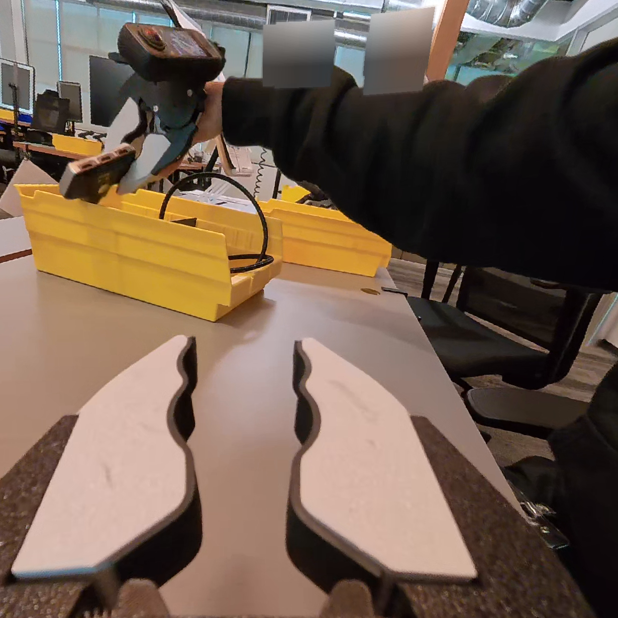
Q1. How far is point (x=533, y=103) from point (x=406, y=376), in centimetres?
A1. 25 cm

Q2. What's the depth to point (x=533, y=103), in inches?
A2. 15 in

